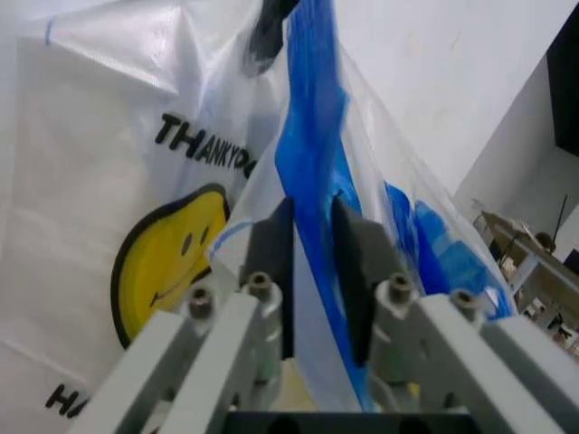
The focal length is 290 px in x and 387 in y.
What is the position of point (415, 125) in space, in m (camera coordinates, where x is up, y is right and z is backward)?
(0.104, 0.183, -0.423)

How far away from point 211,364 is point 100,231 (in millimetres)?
173

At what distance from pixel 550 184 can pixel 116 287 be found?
5907 millimetres

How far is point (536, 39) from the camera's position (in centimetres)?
48.8

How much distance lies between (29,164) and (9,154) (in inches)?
0.55

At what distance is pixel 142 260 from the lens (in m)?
0.198

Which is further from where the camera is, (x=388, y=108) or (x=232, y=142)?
(x=388, y=108)

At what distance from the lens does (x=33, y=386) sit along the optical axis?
19.7cm

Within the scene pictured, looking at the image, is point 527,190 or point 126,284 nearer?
point 126,284

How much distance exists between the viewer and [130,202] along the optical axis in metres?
0.197

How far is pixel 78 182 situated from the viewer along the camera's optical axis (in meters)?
0.195

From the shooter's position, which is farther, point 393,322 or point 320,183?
point 320,183

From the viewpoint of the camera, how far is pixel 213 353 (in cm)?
6.8

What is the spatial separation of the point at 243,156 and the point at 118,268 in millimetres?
133

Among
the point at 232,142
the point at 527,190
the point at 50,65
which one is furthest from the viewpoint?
the point at 527,190

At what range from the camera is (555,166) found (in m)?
4.495

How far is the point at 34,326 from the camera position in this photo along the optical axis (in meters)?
0.198

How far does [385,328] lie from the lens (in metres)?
0.086

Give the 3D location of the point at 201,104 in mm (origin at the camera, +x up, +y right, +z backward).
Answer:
(60, -60, -198)

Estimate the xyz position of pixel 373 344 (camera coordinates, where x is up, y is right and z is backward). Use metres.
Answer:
(-0.029, 0.026, -0.092)

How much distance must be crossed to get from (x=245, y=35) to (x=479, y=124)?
47.2 cm

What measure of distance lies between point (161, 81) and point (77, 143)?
0.210 ft

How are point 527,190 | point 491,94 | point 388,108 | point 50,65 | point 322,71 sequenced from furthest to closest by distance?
point 527,190, point 491,94, point 388,108, point 50,65, point 322,71
